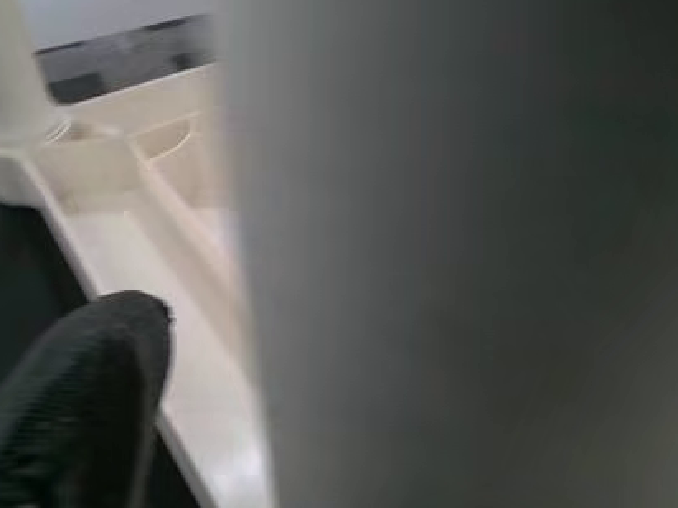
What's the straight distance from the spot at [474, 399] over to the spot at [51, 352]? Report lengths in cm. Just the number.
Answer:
5.0
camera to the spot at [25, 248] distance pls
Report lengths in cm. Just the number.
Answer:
32.8
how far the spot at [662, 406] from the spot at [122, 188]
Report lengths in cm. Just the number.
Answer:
31.5
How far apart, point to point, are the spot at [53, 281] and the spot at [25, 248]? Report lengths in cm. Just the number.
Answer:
3.2
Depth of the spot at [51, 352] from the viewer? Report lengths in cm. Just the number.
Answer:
7.3
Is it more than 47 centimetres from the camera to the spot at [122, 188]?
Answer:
nope
